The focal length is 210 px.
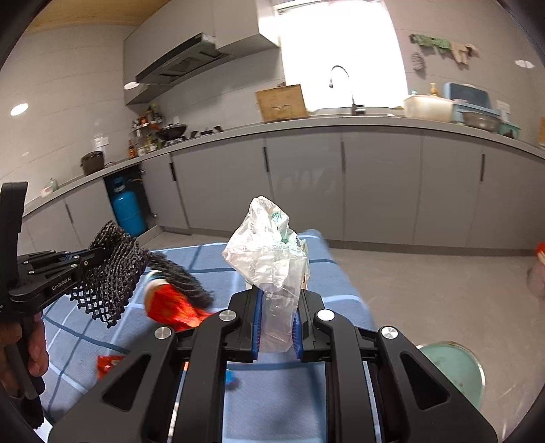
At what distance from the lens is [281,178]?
118.7 centimetres

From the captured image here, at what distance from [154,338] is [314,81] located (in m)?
1.754

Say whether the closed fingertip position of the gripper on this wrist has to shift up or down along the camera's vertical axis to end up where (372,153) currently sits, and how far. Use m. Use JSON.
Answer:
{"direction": "up", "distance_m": 0.387}

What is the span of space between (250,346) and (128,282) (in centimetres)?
18.6

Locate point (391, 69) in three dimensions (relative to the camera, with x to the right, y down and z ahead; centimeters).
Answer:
(87.6, -114.4, 104.4)

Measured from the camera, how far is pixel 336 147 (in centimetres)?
98.8

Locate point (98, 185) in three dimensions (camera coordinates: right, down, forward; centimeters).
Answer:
(-139.2, -30.9, 123.0)

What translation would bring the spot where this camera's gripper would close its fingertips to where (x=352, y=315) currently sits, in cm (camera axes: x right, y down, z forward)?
(11.2, 9.3, 13.5)

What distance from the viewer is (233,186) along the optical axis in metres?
1.341

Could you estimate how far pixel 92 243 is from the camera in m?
0.178

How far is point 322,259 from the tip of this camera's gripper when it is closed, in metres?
0.291

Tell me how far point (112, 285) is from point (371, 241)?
1224 millimetres

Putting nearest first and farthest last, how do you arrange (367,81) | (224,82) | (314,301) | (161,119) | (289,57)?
1. (314,301)
2. (367,81)
3. (289,57)
4. (224,82)
5. (161,119)

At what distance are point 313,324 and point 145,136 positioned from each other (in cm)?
265.6

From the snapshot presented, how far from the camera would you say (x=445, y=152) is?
745mm

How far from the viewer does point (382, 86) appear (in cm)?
115.2

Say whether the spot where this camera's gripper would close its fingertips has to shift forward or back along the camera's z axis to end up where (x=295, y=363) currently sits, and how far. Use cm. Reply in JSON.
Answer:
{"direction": "forward", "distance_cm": 8.4}

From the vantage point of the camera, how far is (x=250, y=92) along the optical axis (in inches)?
60.79

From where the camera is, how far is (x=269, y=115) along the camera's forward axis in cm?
142.6

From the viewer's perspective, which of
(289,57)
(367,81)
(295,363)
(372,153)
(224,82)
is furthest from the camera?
(224,82)

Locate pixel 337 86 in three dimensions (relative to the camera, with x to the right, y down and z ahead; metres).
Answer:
(0.485, -1.035, 1.278)

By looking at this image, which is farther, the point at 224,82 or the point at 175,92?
the point at 175,92

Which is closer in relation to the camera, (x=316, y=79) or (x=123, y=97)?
(x=316, y=79)

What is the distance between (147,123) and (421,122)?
246.3 centimetres

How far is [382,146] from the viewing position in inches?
34.96

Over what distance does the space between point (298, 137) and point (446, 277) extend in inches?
43.97

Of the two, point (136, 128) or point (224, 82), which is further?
point (136, 128)
